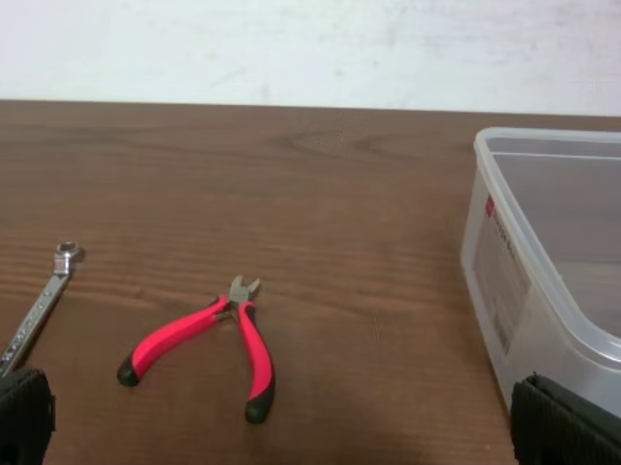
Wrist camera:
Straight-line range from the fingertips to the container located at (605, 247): 13.6 inches.
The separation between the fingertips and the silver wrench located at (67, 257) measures 11.5 inches.
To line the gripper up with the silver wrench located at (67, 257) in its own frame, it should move 6.1 inches to the left and 3.7 inches down.
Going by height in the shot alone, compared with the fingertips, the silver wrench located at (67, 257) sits higher.
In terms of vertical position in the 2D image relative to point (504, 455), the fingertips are further up.
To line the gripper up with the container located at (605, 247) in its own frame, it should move 9.3 inches to the right and 3.6 inches down.
